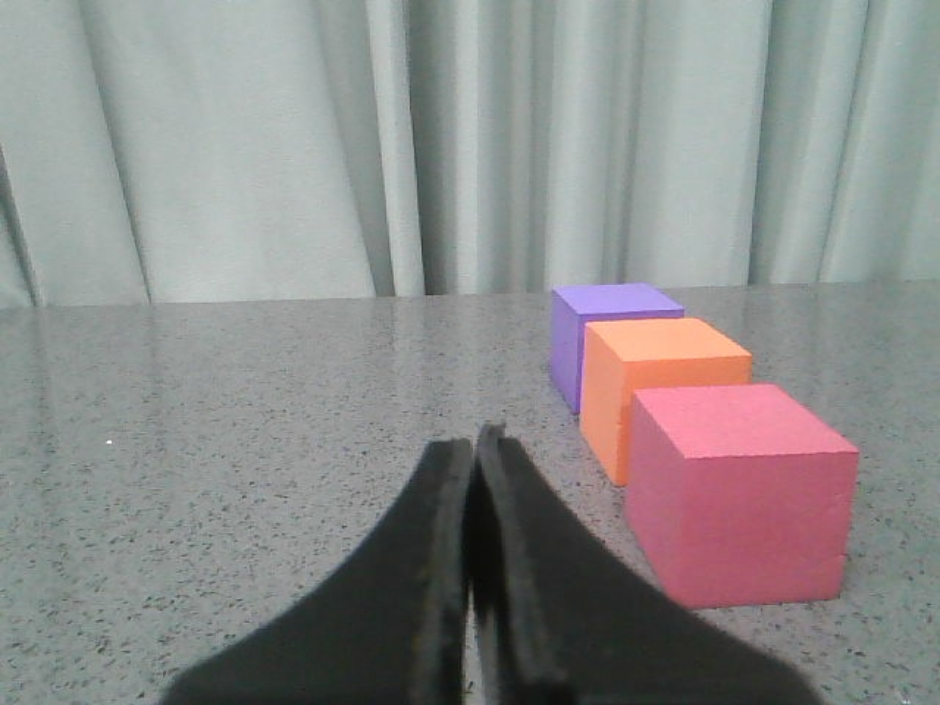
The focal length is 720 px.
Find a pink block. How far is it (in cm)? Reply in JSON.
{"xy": [742, 481], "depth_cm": 23.7}
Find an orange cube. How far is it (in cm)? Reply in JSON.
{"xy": [632, 356], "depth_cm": 31.8}
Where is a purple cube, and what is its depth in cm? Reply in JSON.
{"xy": [589, 301], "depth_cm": 41.2}
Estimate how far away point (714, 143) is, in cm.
64.1
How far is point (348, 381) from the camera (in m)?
0.457
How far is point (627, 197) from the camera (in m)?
0.675
